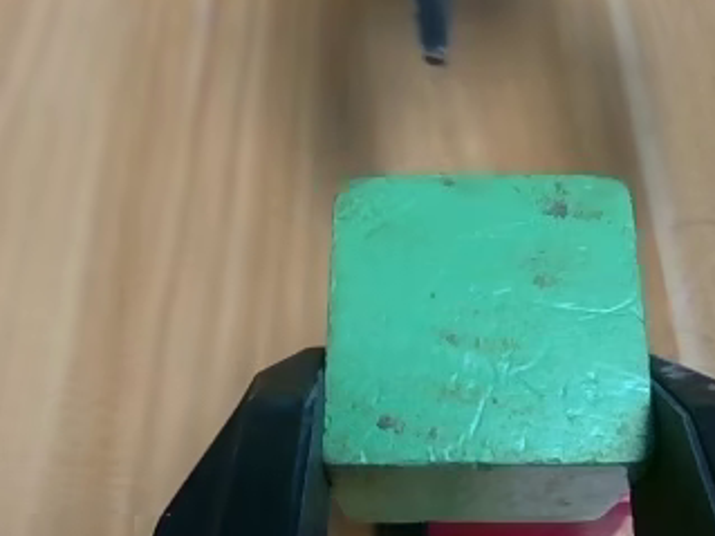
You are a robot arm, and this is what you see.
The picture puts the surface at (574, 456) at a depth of 10 centimeters.
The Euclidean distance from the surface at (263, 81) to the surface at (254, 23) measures 3 centimeters.
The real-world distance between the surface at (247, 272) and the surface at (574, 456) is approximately 15 centimeters.
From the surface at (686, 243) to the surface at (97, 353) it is 16 centimeters.
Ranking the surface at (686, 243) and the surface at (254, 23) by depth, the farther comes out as the surface at (254, 23).
